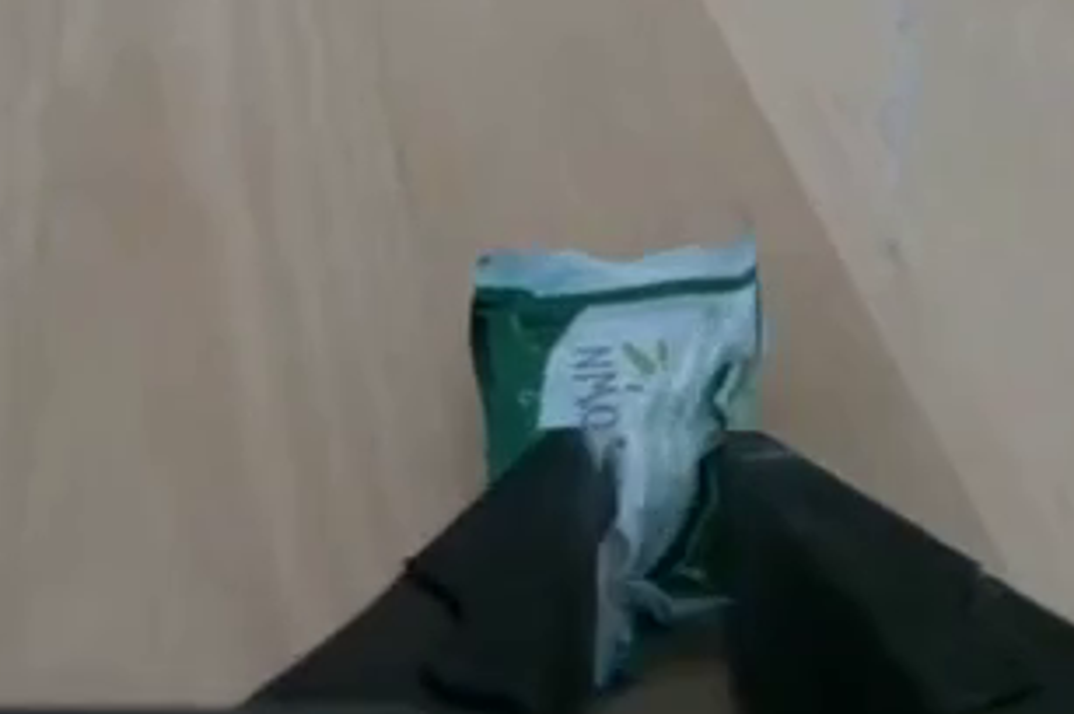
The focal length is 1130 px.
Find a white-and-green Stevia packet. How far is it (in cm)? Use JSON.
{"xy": [613, 341], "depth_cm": 10.4}
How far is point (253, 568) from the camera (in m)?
0.110
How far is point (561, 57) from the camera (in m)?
0.153
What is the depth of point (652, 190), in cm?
13.7
